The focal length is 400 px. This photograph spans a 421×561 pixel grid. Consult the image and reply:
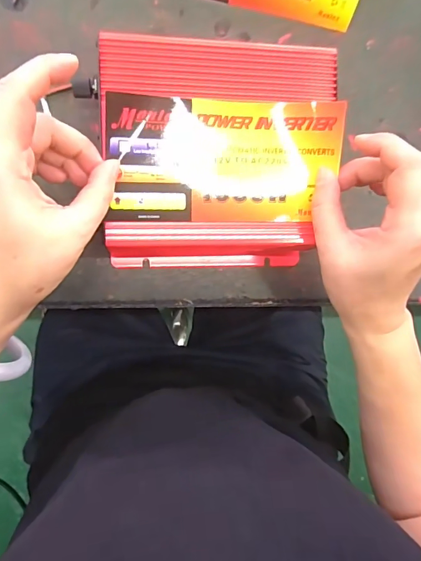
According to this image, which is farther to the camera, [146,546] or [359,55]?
[359,55]

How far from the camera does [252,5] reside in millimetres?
350

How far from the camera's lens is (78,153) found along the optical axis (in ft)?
0.829

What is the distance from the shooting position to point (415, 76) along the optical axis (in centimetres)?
38.4

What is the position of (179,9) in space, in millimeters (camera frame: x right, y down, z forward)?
(-26, -223, 341)

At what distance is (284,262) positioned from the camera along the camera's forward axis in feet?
1.206

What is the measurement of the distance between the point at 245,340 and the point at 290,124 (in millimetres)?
285

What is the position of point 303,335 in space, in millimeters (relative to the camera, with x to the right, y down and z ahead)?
(116, 70, 511)

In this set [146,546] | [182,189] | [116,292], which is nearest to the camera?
[146,546]

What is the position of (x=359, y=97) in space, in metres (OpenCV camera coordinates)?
(0.133, -0.164, 0.377)

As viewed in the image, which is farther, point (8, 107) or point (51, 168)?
point (51, 168)

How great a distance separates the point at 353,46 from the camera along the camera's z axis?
1.226ft

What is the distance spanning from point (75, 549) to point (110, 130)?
23.6cm

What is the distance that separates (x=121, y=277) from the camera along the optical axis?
0.342m

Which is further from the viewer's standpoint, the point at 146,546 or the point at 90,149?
the point at 90,149

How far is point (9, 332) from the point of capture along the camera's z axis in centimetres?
24.3

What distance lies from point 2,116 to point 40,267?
0.261 ft

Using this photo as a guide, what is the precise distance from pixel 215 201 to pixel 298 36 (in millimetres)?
191

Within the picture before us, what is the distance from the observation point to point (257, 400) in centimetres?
38.5

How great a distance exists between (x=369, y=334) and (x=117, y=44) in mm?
269

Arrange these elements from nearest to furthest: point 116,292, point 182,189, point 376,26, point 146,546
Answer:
point 146,546, point 182,189, point 116,292, point 376,26

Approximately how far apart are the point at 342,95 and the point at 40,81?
27.4 centimetres

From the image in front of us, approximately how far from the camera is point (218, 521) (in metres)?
0.213
